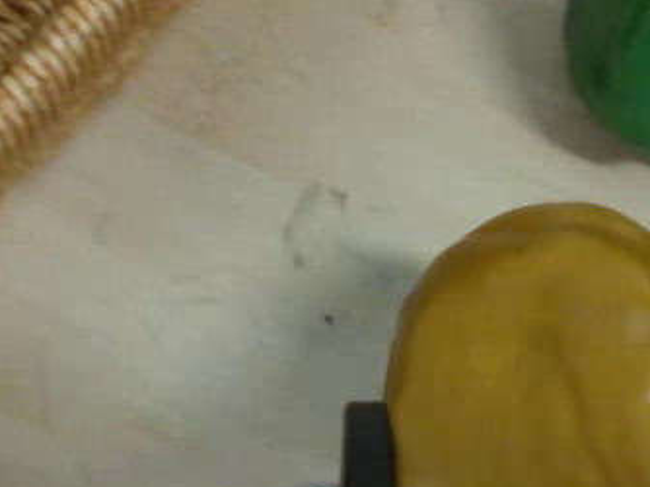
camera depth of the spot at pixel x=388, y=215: 27.6 centimeters
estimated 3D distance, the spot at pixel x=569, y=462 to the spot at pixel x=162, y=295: 12.4 centimeters
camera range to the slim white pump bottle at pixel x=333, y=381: not in frame
